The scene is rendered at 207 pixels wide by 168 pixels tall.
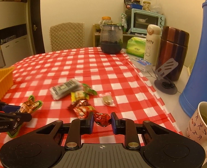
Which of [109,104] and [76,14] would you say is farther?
[76,14]

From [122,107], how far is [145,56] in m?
0.319

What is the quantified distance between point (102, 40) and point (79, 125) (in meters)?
0.521

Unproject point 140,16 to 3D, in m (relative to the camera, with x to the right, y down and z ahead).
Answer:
(0.430, -0.793, 0.983)

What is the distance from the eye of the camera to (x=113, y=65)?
418mm

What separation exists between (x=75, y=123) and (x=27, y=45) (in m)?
3.399

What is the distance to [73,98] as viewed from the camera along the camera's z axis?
25.3 centimetres

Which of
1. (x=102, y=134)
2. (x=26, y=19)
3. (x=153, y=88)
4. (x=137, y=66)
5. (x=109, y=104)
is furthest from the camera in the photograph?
(x=26, y=19)

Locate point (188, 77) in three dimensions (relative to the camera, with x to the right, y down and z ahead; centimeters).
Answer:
(39.4, -3.5, 37.1)

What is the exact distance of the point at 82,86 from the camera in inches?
11.52

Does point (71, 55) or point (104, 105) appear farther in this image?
point (71, 55)

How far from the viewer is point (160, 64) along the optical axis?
0.363m

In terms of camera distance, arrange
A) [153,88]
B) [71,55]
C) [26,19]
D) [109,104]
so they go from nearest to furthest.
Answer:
[109,104] < [153,88] < [71,55] < [26,19]

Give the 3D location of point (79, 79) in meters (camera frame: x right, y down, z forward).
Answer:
(-0.077, -0.015, 0.334)

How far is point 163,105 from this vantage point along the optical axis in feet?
0.768

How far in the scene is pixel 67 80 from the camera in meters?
0.330

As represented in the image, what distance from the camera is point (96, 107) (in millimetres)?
237

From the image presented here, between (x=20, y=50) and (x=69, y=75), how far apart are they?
2.845 m

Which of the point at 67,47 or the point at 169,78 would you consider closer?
the point at 169,78

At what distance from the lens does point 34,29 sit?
237.4 centimetres

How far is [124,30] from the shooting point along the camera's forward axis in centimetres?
115.8

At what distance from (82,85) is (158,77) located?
0.224 metres

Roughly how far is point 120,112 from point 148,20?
1.260 meters
